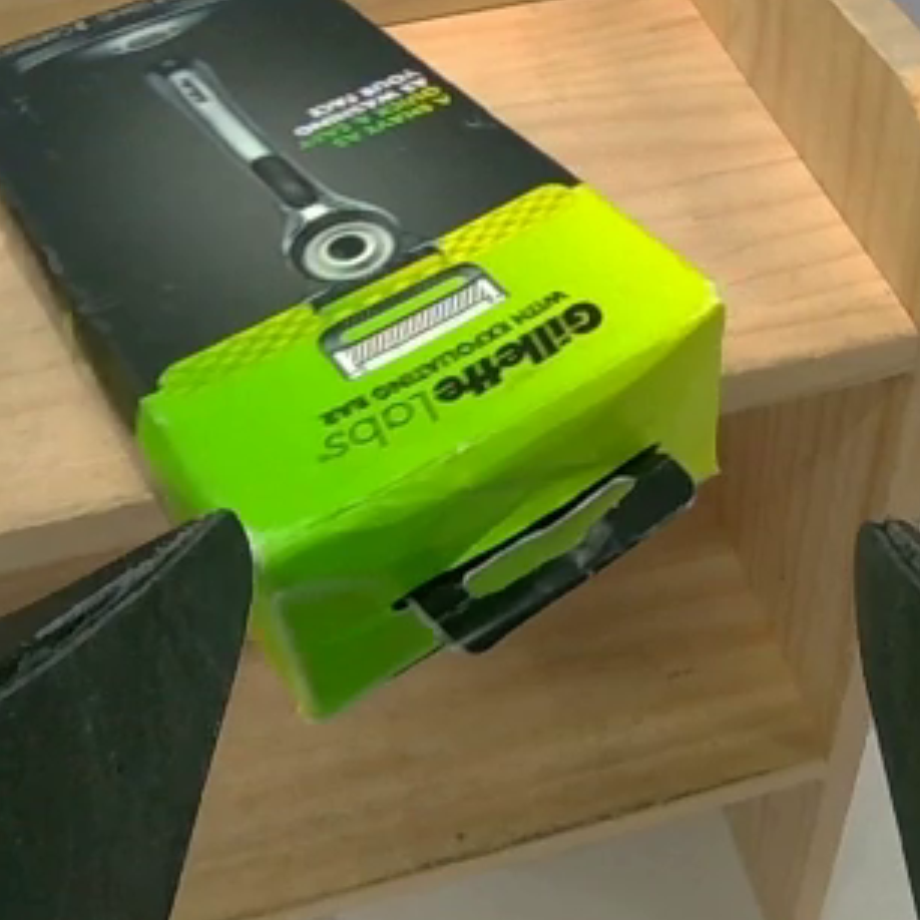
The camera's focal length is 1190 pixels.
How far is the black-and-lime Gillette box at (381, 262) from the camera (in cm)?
23.5
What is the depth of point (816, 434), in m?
0.374
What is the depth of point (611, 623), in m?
0.484
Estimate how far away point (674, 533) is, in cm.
51.6
